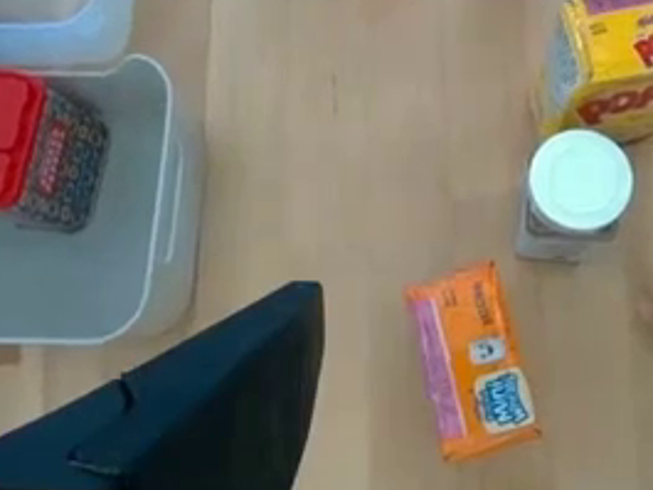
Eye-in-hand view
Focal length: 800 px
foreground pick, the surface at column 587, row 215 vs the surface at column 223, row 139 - the surface at column 587, row 215
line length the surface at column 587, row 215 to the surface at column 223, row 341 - 26.7 centimetres
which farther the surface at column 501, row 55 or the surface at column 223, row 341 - the surface at column 501, row 55
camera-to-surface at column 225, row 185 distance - 46.7 centimetres
